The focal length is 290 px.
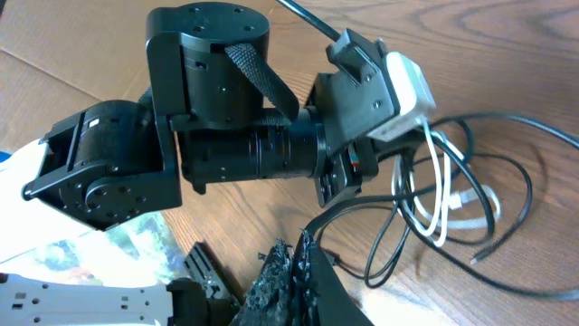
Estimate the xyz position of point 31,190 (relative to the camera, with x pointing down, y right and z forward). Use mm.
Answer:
(17, -153, 174)

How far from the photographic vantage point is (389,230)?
0.433 m

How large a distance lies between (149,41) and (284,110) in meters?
0.088

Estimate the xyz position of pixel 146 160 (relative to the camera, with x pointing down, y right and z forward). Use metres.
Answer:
(-0.001, -0.091, 0.188)

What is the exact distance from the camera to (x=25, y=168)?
19.2cm

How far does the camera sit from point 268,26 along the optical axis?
174 millimetres

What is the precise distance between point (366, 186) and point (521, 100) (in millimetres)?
242

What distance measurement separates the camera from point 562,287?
0.302 metres

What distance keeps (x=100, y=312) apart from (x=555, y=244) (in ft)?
1.712

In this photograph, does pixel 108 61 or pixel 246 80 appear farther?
pixel 108 61

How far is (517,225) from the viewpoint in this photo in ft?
1.127

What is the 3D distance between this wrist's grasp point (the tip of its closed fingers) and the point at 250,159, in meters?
0.128

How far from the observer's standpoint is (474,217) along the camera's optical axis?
374 mm

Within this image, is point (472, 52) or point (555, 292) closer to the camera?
point (555, 292)

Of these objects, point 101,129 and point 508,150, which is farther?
point 508,150

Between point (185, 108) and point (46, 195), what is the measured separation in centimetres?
9.9

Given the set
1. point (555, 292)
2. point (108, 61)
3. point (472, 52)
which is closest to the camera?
point (555, 292)

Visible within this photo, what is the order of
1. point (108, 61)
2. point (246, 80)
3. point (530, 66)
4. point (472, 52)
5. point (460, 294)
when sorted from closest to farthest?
point (246, 80), point (460, 294), point (530, 66), point (472, 52), point (108, 61)

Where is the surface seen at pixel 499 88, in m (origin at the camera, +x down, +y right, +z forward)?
(-0.106, 0.307, 0.418)

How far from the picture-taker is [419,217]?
16.37 inches

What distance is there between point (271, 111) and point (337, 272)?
331 mm

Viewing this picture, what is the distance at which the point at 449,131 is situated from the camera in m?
0.437

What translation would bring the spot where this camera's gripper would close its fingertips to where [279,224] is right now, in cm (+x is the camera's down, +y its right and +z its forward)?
(8.6, -1.5, 47.3)

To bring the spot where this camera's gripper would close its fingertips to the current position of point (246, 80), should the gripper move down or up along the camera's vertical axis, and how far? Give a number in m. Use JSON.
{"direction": "up", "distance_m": 0.083}

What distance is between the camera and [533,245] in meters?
0.329

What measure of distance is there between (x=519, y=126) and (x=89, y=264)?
3.872ft

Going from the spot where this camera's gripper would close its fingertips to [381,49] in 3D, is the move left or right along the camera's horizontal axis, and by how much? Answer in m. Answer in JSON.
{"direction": "right", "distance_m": 0.059}
